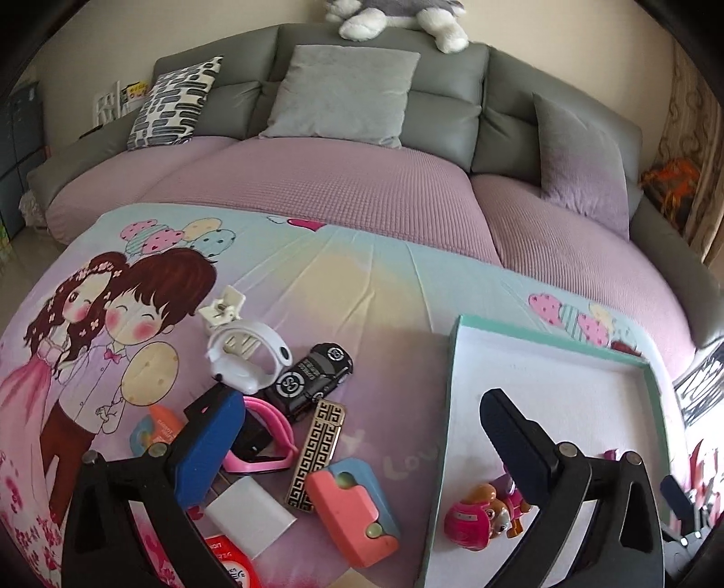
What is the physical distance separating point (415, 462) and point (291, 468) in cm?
8.6

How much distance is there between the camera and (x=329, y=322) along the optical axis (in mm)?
245

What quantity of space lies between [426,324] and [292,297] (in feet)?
0.423

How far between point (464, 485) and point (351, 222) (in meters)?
0.345

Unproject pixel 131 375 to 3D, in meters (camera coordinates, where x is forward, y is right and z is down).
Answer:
(0.181, -0.204, 0.057)

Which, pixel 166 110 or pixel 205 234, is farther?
pixel 166 110

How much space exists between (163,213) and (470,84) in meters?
0.975

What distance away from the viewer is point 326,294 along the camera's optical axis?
10.43 inches

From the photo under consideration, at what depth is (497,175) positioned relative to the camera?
72.6 cm

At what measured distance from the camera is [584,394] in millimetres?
207

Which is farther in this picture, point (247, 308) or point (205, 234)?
point (205, 234)

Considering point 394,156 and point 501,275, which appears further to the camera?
point 394,156

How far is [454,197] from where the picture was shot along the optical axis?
496 mm

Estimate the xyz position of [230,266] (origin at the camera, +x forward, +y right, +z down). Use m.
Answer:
(0.277, -0.143, -0.050)

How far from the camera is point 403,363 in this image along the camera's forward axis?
0.737 feet

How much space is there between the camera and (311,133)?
0.633 m

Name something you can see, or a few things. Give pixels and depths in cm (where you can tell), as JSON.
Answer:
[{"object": "tray", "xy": [457, 362]}, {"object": "white clip-on gadget", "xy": [245, 348], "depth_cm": 20.7}, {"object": "pink ring", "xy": [267, 434]}, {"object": "white charger block", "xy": [249, 516], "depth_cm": 11.6}, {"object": "gold patterned lighter", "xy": [315, 452], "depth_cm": 16.2}, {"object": "pink-and-blue case", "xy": [355, 511], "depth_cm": 12.8}]

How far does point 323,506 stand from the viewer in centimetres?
12.6
